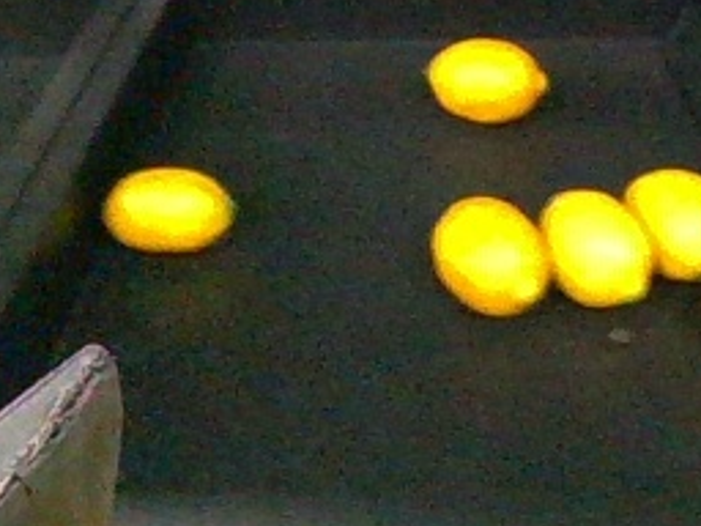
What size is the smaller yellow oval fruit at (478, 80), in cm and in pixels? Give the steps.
Physical size ≈ 9.5 cm
Edges: (428, 80), (546, 80)
Apparent size = 546 − 428 = 118 px
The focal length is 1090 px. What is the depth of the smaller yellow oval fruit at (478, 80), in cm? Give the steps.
Distance = focal length × physical size ÷ apparent size = 1090 × 9.5 ÷ 118 = 87.8 cm
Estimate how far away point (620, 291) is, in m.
0.691
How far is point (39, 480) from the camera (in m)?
0.082
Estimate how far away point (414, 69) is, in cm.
97.7
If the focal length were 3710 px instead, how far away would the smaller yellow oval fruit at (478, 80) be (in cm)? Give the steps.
Distance = focal length × physical size ÷ apparent size = 3710 × 9.5 ÷ 118 = 298.7 cm
